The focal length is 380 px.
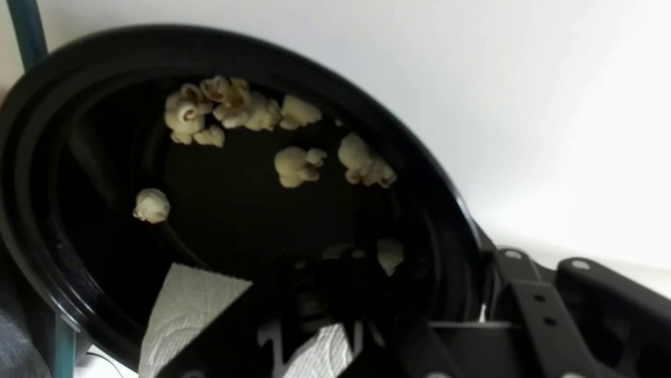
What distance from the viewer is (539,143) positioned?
5.69 inches

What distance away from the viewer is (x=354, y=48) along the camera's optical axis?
0.451ft

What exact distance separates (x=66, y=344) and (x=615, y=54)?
0.278 m

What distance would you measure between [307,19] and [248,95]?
0.112ft

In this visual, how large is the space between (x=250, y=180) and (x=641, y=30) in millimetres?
150

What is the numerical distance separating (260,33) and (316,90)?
0.142 feet

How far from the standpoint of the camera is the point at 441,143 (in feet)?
0.497

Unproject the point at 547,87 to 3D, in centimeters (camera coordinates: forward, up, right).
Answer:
(13.4, 3.6, 7.2)

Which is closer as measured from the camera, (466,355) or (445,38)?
(466,355)

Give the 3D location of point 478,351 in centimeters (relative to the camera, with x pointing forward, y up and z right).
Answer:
(8.4, -3.5, 3.1)

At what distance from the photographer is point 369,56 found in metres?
0.138

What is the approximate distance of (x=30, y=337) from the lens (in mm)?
206

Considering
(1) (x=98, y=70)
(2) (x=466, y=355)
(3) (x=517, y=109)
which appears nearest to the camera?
(2) (x=466, y=355)

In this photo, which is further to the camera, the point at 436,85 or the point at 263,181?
the point at 263,181

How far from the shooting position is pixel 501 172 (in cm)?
15.4

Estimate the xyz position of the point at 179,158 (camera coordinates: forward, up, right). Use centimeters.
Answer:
(17.1, 1.4, -7.1)

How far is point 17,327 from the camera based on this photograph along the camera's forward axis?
201 millimetres

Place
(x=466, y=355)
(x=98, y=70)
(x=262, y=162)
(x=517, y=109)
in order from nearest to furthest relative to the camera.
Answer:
(x=466, y=355)
(x=98, y=70)
(x=517, y=109)
(x=262, y=162)

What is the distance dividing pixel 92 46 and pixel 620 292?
0.537 feet

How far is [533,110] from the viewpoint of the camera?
0.454 ft

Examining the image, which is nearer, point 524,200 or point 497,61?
point 497,61

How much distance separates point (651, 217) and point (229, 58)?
0.553ft

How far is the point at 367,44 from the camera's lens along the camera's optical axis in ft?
0.446
